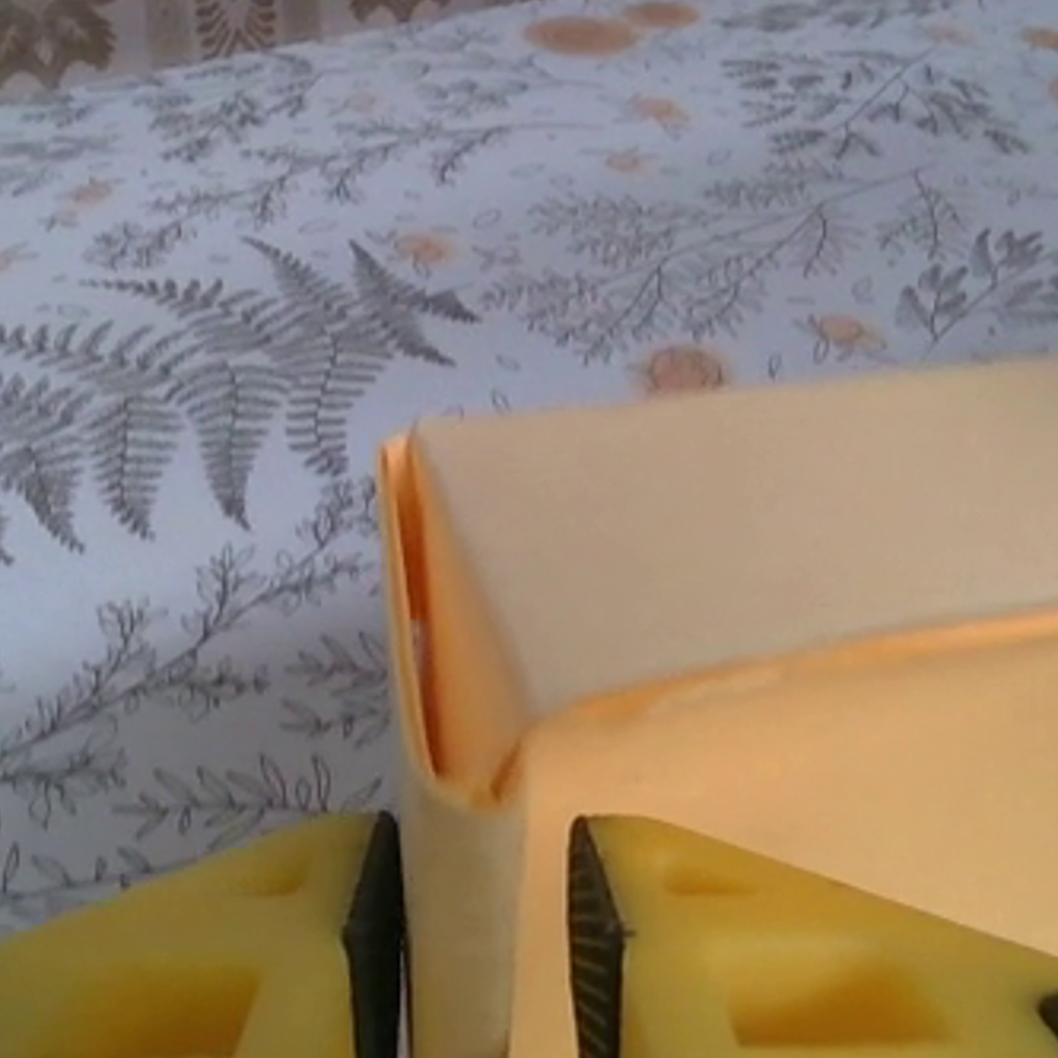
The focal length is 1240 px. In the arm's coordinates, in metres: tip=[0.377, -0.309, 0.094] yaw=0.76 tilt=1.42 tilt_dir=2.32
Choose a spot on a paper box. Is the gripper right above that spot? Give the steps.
Paper box: pixel (764, 589)
Going straight down, the gripper lands at: (485, 871)
Offset right in the image ≈ 0.018 m
Offset up in the image ≈ 0.003 m
Image right, in the arm's axes = (cos(yaw), sin(yaw)) = (cos(0.76), sin(0.76)) = (0.725, 0.689)
Image up, in the arm's axes = (-sin(yaw), cos(yaw)) = (-0.689, 0.725)
Move = offset right × image right + offset up × image up = 0.018 × (0.725, 0.689) + 0.003 × (-0.689, 0.725) = (0.011, 0.015) m
New position = tip + move = (0.377, -0.309) + (0.011, 0.015) = (0.388, -0.294) m
Length of the move = √(0.011² + 0.015²) = 0.019 m
Lined up (within 0.02 m)? 0.019 < 0.02, so yes
